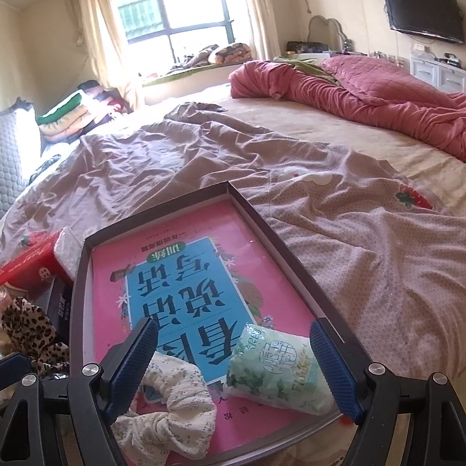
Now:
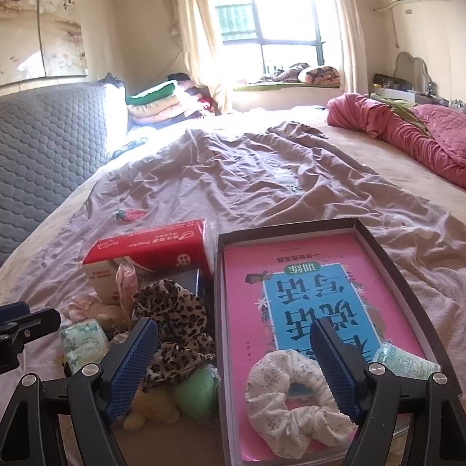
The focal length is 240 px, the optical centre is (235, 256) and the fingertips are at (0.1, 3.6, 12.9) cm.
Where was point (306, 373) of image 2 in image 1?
[150, 373]
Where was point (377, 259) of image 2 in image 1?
[253, 222]
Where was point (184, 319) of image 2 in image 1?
[33, 332]
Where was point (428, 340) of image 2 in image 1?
[322, 309]
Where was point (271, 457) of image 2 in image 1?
out of view
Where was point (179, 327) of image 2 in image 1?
[31, 340]
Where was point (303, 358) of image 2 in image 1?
[157, 355]
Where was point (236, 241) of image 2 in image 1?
[104, 240]
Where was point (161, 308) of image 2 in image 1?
[20, 324]
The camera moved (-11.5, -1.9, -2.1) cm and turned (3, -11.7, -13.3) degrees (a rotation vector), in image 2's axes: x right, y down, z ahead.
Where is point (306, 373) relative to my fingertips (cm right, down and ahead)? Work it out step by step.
In image 1: (150, 373)
Lens distortion: too large to triangulate
Depth by eye ≈ 18.7 cm
Right of the camera ≈ 6.3 cm
Down from the camera ≈ 10.3 cm
Offset = (right, down, depth) − fingertips = (6.3, 10.3, 18.7) − (0.1, 3.6, 12.9) = (6.2, 6.7, 5.8) cm
Between the fingers? no
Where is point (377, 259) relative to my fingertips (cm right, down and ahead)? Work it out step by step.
In image 1: (253, 222)
Lens distortion: too large to triangulate
Depth by eye ≈ 29.1 cm
Right of the camera ≈ 19.8 cm
Down from the camera ≈ 0.4 cm
Offset = (right, down, depth) − fingertips = (19.8, 0.4, 29.1) − (0.1, 3.6, 12.9) = (19.7, -3.2, 16.2) cm
Between the fingers? no
